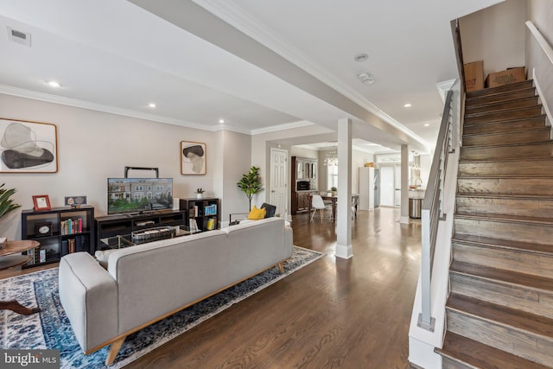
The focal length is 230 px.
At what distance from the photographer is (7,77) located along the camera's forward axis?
309cm

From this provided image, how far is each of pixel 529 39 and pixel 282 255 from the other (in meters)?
4.93

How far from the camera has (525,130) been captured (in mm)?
2656

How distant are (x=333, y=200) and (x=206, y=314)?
5191 millimetres

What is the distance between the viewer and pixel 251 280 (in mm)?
2918

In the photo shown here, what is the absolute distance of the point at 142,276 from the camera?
5.73 ft

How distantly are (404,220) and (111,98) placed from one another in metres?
7.40

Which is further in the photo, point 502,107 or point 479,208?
point 502,107

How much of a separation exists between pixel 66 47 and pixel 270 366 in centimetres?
352

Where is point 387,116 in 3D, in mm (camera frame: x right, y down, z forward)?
(2296, -1412, 4789)

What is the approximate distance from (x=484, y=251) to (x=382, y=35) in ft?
6.80

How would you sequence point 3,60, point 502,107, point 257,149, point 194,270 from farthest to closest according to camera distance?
1. point 257,149
2. point 502,107
3. point 3,60
4. point 194,270

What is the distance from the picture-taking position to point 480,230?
2.03m

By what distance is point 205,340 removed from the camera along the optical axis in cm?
184

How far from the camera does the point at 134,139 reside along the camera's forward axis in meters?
4.69

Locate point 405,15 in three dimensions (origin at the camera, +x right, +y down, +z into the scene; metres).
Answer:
(1.06, -1.39, 1.90)

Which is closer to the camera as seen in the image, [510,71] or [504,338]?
[504,338]

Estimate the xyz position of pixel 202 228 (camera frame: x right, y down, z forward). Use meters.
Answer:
(-1.78, 1.06, 5.59)

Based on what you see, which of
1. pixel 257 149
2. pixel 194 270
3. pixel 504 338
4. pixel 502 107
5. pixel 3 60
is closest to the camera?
pixel 504 338

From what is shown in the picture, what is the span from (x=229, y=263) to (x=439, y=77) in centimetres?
349

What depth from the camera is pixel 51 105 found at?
12.4 feet

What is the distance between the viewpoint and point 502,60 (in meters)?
4.25

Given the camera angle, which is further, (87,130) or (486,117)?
(87,130)
